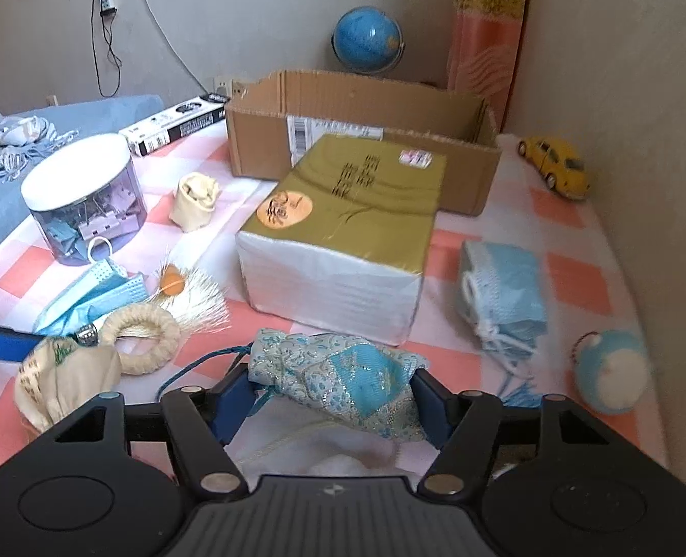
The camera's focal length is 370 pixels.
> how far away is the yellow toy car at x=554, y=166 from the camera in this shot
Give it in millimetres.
348
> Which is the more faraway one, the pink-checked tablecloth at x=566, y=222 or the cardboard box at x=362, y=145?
pink-checked tablecloth
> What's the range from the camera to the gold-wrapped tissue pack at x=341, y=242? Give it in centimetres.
18.0
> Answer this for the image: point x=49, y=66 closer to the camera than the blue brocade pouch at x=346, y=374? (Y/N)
N
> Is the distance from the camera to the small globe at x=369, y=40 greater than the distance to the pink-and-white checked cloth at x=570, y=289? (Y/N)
Y
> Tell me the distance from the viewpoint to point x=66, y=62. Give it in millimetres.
1224
